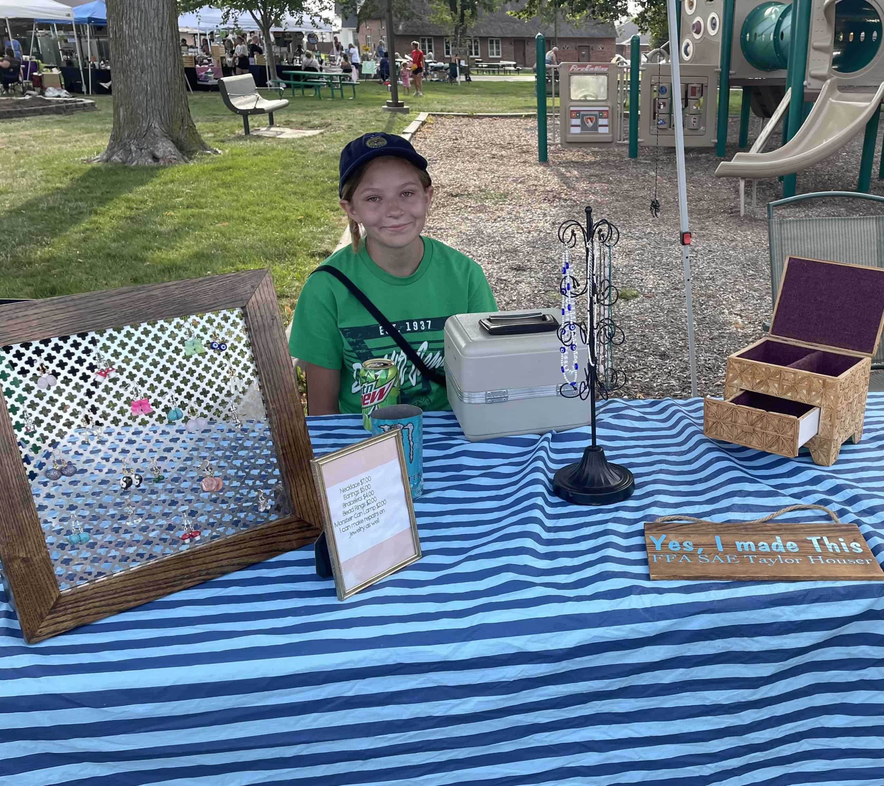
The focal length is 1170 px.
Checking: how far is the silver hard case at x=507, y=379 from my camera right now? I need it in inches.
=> approximately 75.6 in
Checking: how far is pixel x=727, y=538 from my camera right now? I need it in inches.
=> approximately 66.3 in
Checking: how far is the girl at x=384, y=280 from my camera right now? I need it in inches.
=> approximately 89.7 in
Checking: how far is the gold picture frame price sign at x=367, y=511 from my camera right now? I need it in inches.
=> approximately 63.1 in
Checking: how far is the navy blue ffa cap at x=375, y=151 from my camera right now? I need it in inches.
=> approximately 82.6 in
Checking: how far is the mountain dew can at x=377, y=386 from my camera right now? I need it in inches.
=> approximately 72.2 in
